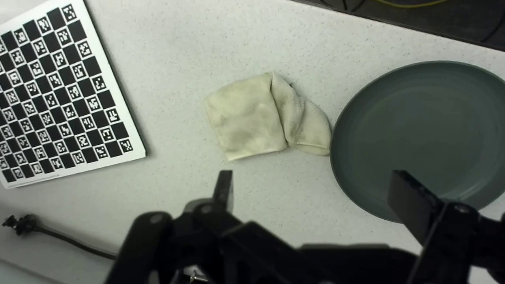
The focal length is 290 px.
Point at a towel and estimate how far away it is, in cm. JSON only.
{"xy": [263, 119], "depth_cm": 45.1}
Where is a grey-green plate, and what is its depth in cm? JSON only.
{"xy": [419, 125], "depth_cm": 42.8}
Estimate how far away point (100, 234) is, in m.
0.693
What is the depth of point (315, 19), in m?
0.409
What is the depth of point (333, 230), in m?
0.541
